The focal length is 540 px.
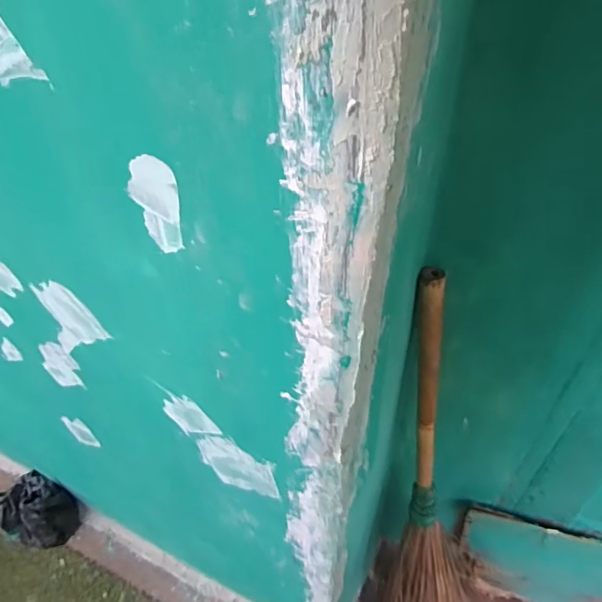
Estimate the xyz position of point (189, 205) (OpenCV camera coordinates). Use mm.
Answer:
(-94, -80, 448)

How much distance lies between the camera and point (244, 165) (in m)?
0.39

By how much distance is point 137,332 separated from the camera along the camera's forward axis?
66.2 centimetres

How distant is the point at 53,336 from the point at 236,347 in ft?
1.27

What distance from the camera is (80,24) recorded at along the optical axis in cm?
37.8

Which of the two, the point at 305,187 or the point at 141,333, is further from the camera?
the point at 141,333

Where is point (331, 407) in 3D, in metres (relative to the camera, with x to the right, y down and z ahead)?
(0.030, 0.109, 0.553)

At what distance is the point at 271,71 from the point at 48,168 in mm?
286

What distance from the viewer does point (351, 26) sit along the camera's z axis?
0.956 ft

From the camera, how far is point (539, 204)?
0.63m

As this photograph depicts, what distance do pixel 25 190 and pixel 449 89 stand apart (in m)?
0.46

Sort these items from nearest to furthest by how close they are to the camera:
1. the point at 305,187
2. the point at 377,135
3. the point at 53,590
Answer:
the point at 377,135 → the point at 305,187 → the point at 53,590

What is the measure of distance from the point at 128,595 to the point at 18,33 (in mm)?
1375

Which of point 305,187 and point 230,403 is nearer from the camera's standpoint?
point 305,187

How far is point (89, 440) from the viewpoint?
1061 mm

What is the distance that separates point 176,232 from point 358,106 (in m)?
0.23

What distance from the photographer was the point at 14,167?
0.53 meters

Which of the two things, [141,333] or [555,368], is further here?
[555,368]

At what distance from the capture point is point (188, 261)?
50.2 cm

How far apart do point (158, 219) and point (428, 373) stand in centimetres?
48.9

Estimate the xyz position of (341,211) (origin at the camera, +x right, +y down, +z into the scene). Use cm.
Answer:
(2.8, -6.2, 37.6)

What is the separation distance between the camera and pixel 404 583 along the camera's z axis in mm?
1112

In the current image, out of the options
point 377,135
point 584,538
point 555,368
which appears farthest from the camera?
point 584,538
